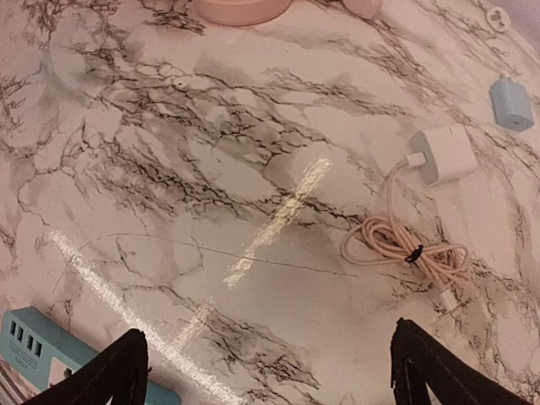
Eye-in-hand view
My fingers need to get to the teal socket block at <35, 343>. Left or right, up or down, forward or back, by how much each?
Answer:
17.3 cm to the left, 7.6 cm down and 3.0 cm forward
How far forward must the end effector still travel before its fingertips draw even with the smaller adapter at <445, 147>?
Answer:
12.0 cm
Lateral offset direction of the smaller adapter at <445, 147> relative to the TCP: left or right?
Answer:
right
